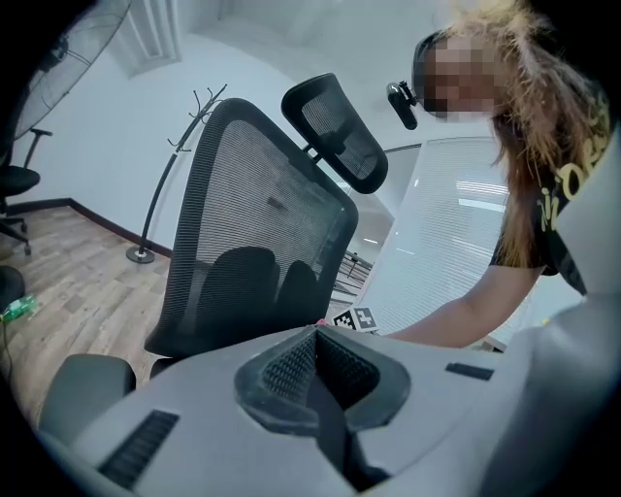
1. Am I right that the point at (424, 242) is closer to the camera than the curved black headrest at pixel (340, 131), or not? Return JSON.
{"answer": false}
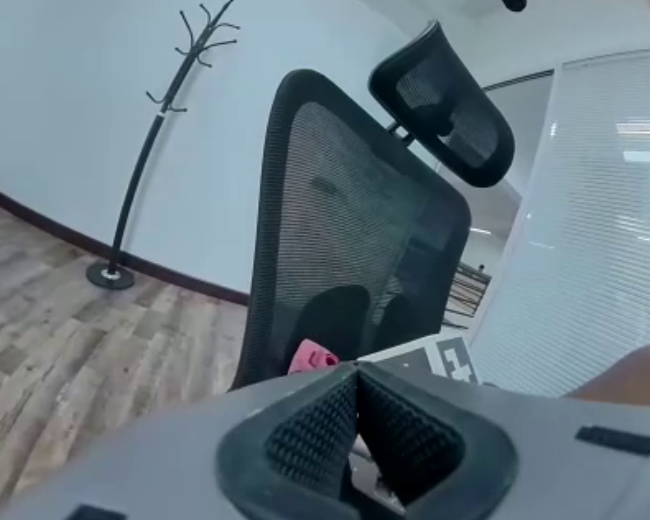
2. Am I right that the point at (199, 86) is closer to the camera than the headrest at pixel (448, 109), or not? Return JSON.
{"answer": false}
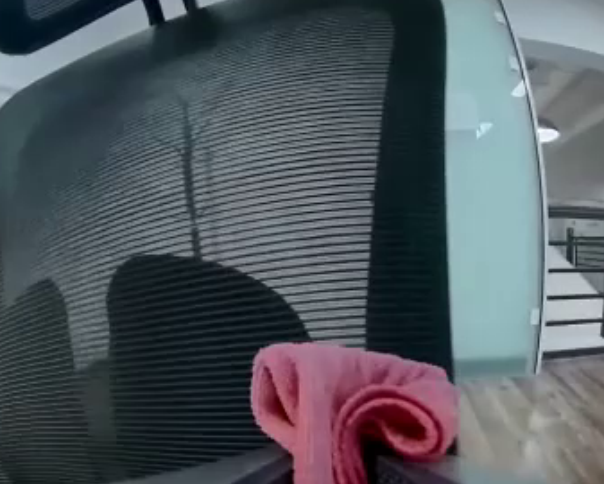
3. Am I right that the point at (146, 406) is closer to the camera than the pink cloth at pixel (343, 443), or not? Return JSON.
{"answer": false}
